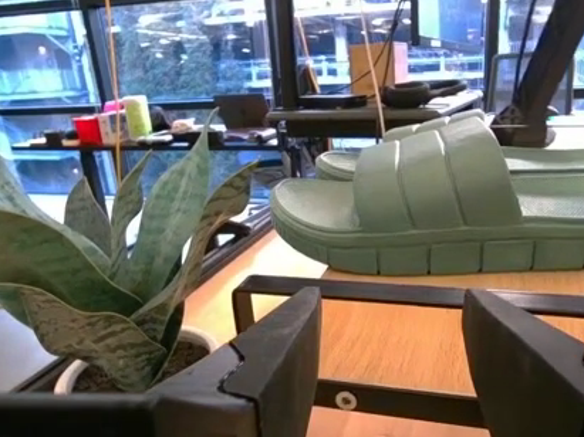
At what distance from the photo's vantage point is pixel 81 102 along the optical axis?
142.12 inches

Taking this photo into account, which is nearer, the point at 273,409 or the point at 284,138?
the point at 273,409

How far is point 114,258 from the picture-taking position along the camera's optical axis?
0.269 m

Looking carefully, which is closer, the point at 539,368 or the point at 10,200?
the point at 539,368

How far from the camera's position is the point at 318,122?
1.175 metres

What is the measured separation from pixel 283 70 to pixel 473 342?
1176 millimetres

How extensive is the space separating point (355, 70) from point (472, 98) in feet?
1.050

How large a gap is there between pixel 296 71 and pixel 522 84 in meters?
0.673

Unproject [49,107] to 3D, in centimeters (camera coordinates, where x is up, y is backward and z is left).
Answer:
(82.6, -368.5, 178.2)

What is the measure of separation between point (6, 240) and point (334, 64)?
9.935 ft

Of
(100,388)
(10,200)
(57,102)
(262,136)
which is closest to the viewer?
(10,200)

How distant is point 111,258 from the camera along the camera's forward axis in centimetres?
27.0

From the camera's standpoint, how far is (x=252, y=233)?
701 mm

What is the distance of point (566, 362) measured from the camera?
0.064 metres

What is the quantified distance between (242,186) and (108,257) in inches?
3.67

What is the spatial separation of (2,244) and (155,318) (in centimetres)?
8.5

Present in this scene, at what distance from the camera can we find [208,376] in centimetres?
6.6

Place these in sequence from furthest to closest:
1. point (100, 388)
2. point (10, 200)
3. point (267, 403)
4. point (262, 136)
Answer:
1. point (262, 136)
2. point (100, 388)
3. point (10, 200)
4. point (267, 403)

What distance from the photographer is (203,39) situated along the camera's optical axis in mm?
3303

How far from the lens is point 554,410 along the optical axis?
0.062m

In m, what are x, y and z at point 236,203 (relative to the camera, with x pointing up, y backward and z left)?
(0.008, -0.245, 0.028)

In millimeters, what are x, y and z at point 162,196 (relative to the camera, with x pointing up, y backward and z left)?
(13, -296, 78)

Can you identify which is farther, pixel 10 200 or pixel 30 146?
pixel 30 146
